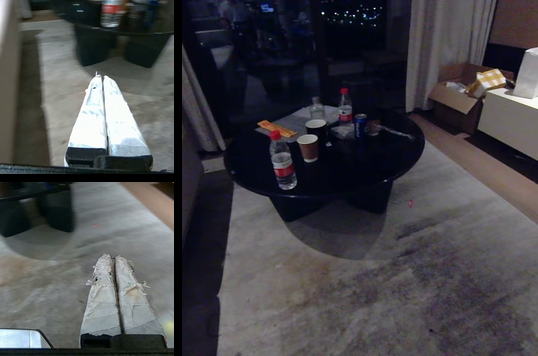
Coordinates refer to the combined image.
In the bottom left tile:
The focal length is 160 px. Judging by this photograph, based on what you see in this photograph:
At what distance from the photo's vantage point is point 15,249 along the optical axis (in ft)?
3.706

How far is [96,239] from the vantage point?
3.638 ft

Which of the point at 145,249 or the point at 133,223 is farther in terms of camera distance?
the point at 133,223

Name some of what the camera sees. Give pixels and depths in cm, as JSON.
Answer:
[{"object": "blurred yellow-green tennis ball", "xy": [170, 327], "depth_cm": 66.2}]

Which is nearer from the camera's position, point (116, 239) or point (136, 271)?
point (136, 271)

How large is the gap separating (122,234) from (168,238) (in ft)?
1.053

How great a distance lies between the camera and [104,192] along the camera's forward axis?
5.321ft

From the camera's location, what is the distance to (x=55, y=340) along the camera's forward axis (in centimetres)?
69.8

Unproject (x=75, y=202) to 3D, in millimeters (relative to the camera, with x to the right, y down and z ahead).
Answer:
(-106, -648, 1528)

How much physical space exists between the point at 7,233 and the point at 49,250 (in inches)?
15.69

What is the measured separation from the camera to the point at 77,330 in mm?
711

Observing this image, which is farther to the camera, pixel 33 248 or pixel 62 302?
pixel 33 248

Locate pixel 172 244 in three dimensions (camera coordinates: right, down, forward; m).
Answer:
(0.576, -0.164, 0.997)

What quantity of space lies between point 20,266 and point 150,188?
4.740ft

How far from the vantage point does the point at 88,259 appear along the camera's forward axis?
3.227ft

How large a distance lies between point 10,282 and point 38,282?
165 millimetres

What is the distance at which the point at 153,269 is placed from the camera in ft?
2.869

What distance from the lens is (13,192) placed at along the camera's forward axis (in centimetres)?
75.5
